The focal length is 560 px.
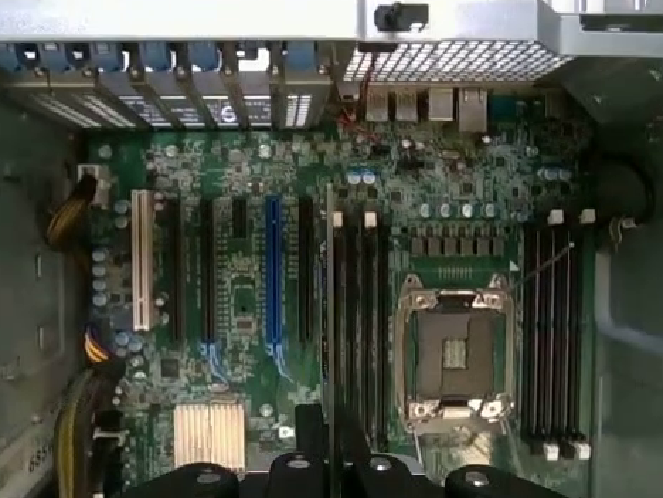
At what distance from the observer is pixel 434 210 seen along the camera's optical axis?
359 mm

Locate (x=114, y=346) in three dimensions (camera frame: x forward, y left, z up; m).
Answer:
(0.339, 0.136, -0.061)

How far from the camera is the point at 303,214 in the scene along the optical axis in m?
0.35

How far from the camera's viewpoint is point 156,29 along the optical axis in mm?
195

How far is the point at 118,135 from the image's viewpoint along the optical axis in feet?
1.11

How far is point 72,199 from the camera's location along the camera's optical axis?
10.84 inches

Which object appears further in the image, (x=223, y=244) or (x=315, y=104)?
(x=223, y=244)

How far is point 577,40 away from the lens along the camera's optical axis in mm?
228

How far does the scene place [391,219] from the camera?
357 mm

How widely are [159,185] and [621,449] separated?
327mm

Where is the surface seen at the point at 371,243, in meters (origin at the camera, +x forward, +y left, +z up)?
(0.352, -0.025, 0.003)

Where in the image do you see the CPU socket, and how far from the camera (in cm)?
(451, 362), 36.2 cm

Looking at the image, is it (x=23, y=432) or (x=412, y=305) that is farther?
(x=412, y=305)

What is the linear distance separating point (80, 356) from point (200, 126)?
0.533 feet

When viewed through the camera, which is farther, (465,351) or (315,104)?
(465,351)

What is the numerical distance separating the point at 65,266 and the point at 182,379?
99 mm

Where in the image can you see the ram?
(330, 335)

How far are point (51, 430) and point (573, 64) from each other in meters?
0.32

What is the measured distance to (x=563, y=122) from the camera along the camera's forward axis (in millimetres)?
368
